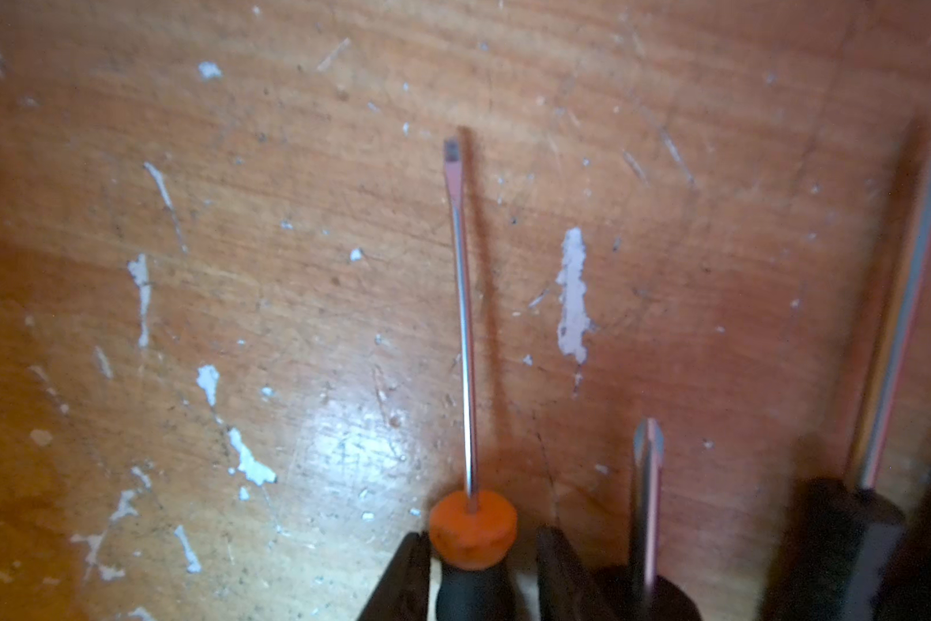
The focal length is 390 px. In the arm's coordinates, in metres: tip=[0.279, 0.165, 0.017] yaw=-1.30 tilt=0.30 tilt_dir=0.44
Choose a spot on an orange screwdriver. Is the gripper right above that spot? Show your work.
Orange screwdriver: pixel (471, 531)
Where the gripper would land: (486, 555)
Offset right in the picture ≈ -0.003 m
Offset up in the picture ≈ 0.012 m
Picture right, in the arm's axes = (cos(yaw), sin(yaw)) = (cos(-1.30), sin(-1.30)) = (0.267, -0.964)
Picture up, in the arm's axes = (-sin(yaw), cos(yaw)) = (0.964, 0.267)
Move = offset right * picture right + offset up * picture up = -0.003 * (0.267, -0.964) + 0.012 * (0.964, 0.267) = (0.011, 0.006) m
New position = tip + move = (0.279, 0.165) + (0.011, 0.006) = (0.290, 0.171) m
Length of the move = sqrt(0.011^2 + 0.006^2) = 0.013 m
Lined up (within 0.02 m)? 0.013 < 0.02, so yes
